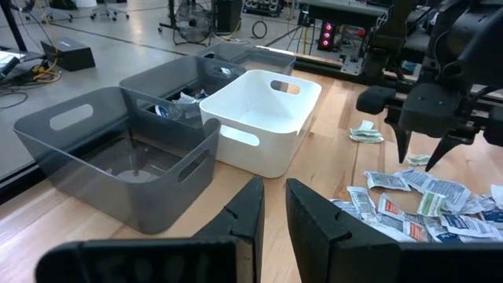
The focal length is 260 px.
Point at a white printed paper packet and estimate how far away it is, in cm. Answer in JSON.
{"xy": [390, 181], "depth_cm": 37.5}
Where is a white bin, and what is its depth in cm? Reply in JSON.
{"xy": [264, 115], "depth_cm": 51.2}
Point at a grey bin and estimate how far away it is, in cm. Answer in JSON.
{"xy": [124, 158], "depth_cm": 37.9}
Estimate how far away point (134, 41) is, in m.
3.572
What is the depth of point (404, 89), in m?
0.680
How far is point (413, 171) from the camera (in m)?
0.400
